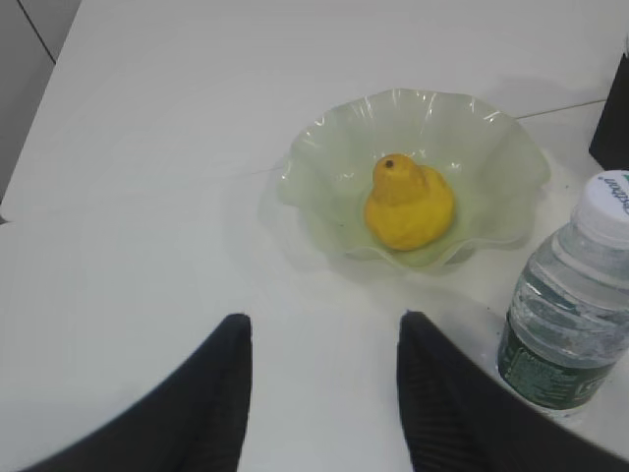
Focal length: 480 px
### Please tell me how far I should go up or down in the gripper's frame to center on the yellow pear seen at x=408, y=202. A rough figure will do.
Down by 5 centimetres

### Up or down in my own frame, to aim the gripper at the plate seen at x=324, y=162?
Down

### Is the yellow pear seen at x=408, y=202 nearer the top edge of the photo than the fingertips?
Yes

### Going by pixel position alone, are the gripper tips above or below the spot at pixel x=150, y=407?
Above

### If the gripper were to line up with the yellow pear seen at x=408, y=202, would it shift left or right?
Right

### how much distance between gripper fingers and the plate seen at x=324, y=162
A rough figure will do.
36 centimetres

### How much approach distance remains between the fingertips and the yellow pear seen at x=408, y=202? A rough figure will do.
25 centimetres

